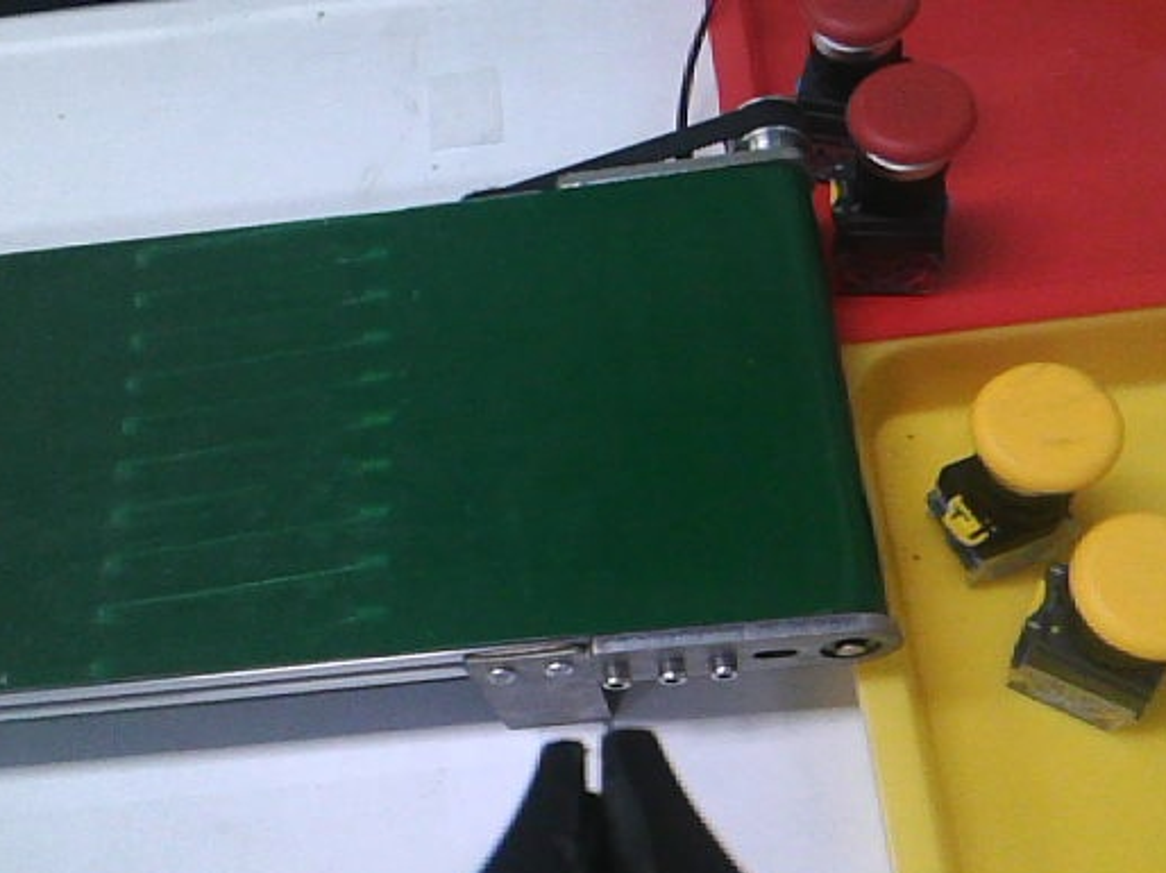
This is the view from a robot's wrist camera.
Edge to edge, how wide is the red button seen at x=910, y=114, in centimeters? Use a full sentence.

The real width of the red button seen at x=910, y=114 is roughly 3.6 centimeters.

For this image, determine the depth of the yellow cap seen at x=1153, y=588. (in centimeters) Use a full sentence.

From where the picture was taken, the yellow cap seen at x=1153, y=588 is about 27.1 centimeters away.

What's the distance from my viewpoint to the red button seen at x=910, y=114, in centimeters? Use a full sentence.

From where the picture was taken, the red button seen at x=910, y=114 is about 33.4 centimeters away.

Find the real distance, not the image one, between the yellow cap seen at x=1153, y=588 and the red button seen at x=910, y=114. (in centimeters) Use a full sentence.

Taking depth into account, the yellow cap seen at x=1153, y=588 and the red button seen at x=910, y=114 are 15.6 centimeters apart.

